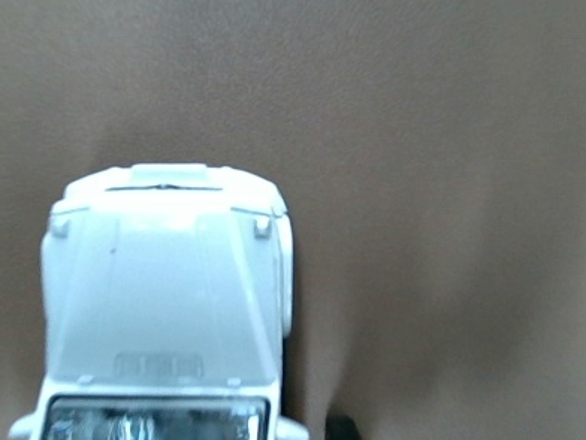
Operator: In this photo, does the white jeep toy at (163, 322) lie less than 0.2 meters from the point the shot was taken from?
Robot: yes
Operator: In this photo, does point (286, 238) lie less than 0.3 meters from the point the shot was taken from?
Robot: yes
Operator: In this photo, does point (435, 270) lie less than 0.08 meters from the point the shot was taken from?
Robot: no
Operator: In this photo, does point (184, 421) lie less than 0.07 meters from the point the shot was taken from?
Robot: no
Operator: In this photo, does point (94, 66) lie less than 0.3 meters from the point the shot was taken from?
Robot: yes
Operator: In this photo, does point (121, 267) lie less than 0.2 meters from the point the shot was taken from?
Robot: yes
